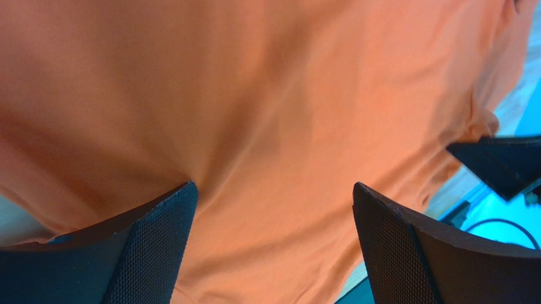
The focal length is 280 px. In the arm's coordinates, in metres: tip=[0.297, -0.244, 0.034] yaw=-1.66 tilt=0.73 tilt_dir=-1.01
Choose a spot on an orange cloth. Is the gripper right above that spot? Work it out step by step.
Orange cloth: at (279, 99)
Where the gripper would land: (248, 170)
Error right in the image ≈ 0.021 m
Error up in the image ≈ 0.041 m
Image right, in the arm's axes = (cos(yaw), sin(yaw)) = (cos(-1.66), sin(-1.66)) = (-0.089, -0.996)
Image up, in the arm's axes = (-sin(yaw), cos(yaw)) = (0.996, -0.089)
Move = error right × image right + error up × image up = 0.021 × (-0.089, -0.996) + 0.041 × (0.996, -0.089) = (0.039, -0.025) m
Target = tip + move = (0.297, -0.244) + (0.039, -0.025) = (0.336, -0.269) m
Length of the move = √(0.039² + (-0.025)²) = 0.046 m
Lined up (within 0.02 m)? 0.046 ≥ 0.02, so no
